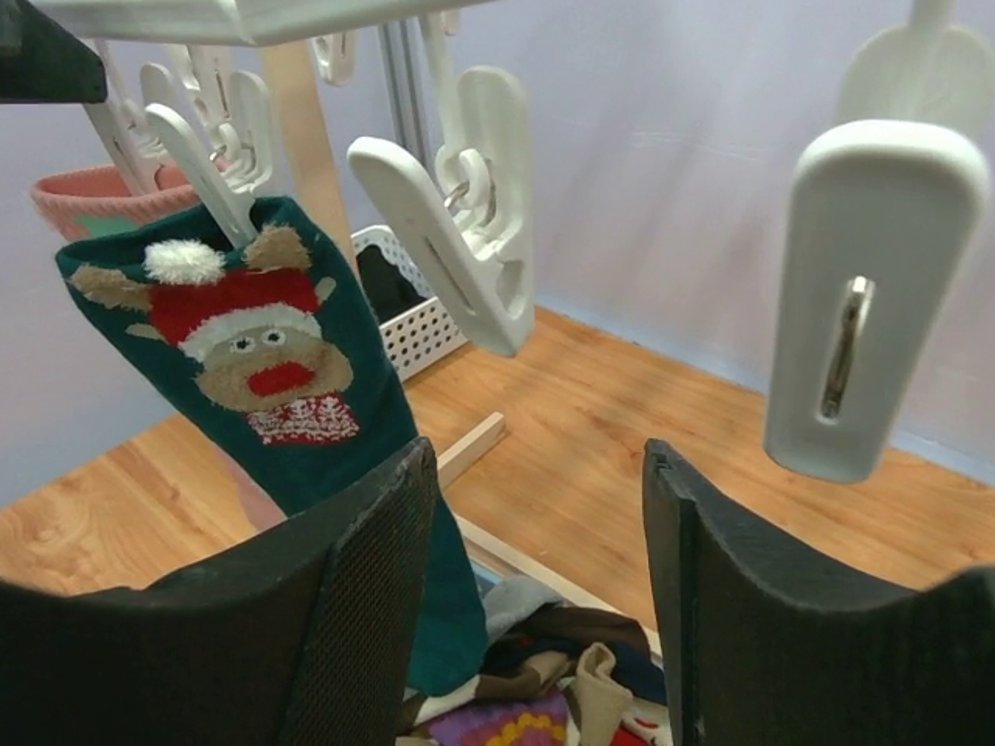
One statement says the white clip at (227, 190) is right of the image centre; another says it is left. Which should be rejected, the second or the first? The first.
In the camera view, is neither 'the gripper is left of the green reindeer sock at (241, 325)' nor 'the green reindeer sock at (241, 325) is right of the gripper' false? No.
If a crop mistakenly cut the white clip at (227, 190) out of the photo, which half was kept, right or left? Right.
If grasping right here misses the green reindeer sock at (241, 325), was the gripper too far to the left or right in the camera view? Right.
